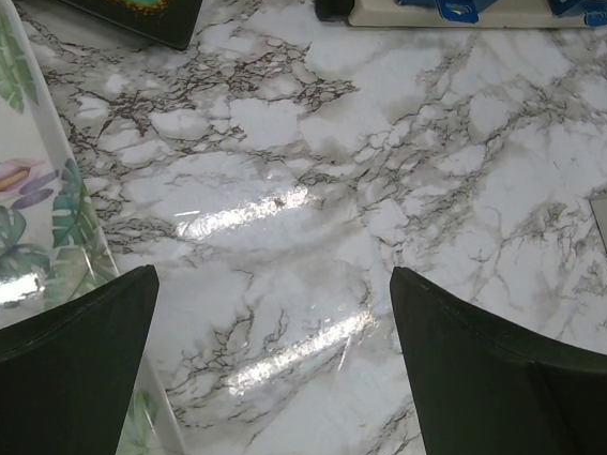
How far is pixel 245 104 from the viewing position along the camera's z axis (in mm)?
317

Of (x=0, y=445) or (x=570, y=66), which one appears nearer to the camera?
(x=0, y=445)

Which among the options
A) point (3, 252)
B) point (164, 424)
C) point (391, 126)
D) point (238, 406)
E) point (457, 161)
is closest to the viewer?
point (3, 252)

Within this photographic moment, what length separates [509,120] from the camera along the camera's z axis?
473mm

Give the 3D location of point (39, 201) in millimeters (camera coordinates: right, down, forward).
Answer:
(-154, -15, 237)

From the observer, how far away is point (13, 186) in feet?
0.760

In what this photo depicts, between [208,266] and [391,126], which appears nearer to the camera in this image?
[208,266]

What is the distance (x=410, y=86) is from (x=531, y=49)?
22.5cm

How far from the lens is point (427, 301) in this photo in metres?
0.113

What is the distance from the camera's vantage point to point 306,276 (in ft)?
1.053

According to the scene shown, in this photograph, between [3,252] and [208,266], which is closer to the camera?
[3,252]

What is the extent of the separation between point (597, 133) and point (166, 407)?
24.21 inches

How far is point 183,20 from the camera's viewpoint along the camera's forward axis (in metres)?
0.277

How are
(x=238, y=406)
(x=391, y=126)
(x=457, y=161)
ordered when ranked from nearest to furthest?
(x=238, y=406)
(x=391, y=126)
(x=457, y=161)

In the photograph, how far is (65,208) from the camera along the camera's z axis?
0.799 ft

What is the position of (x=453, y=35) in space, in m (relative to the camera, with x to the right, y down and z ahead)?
(0.160, -0.205, 0.449)

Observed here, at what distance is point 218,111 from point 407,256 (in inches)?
7.88

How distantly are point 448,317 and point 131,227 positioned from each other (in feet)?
0.725

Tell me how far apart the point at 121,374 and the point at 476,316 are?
97 mm

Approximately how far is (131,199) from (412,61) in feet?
0.985

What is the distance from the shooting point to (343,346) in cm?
32.7

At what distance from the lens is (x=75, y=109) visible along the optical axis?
10.19 inches

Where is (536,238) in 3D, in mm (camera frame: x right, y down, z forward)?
(256, 12, 464)
